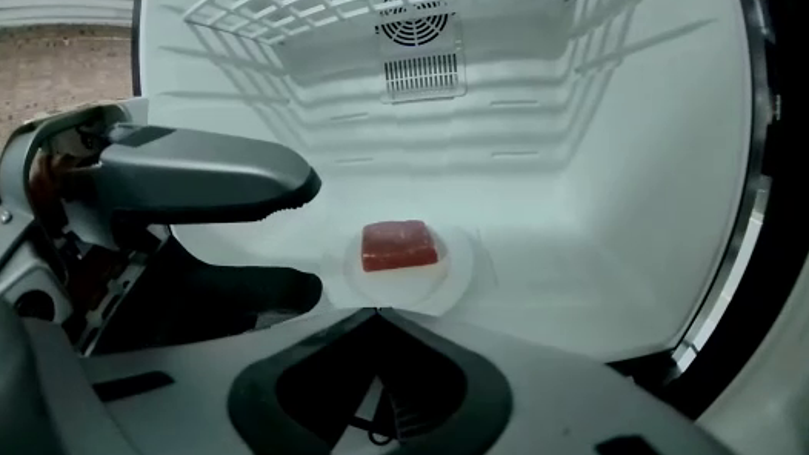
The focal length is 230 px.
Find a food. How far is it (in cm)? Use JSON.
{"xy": [392, 243], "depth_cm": 20.5}
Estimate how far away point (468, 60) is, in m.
0.24
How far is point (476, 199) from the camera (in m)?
0.28
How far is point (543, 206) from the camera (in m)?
0.25
